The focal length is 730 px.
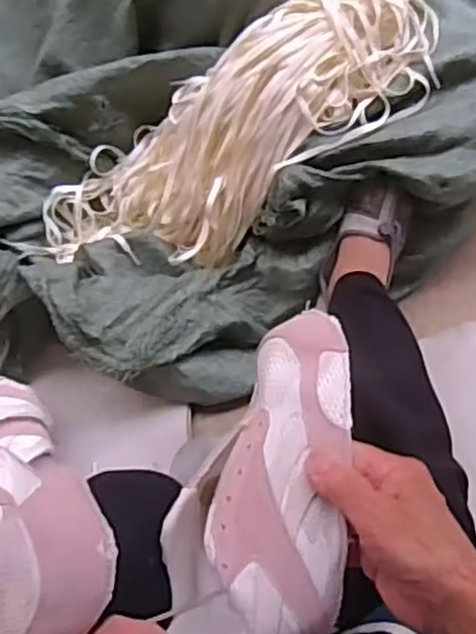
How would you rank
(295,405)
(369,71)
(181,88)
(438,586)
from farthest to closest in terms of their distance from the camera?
(181,88) → (369,71) → (295,405) → (438,586)

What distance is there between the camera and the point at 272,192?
83.8cm

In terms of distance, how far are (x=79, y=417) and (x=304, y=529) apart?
0.553 metres

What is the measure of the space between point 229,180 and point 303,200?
9.8cm

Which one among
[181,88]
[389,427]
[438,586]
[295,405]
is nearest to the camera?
[438,586]

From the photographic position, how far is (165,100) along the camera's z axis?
0.923 meters

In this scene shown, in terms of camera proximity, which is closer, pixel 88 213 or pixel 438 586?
pixel 438 586

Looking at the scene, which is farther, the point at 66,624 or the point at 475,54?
the point at 475,54

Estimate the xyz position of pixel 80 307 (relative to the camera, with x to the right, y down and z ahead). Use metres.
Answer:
(-0.177, -0.011, 0.833)

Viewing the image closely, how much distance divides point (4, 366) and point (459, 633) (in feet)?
2.309

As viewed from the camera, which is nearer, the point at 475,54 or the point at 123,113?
the point at 475,54

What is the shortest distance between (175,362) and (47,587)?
495 mm

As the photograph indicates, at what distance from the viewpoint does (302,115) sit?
2.664ft

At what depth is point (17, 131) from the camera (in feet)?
2.942

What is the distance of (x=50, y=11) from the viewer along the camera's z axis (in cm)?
91.2

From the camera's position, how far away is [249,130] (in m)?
0.834

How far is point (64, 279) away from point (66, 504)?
0.478 metres

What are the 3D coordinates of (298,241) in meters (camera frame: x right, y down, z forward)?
(0.074, -0.093, 0.878)

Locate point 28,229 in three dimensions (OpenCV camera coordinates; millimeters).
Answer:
(-266, -113, 948)

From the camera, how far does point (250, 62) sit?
0.829 meters

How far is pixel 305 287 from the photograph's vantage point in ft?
2.903

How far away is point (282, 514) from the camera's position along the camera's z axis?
428 mm

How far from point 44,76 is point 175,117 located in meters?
0.174
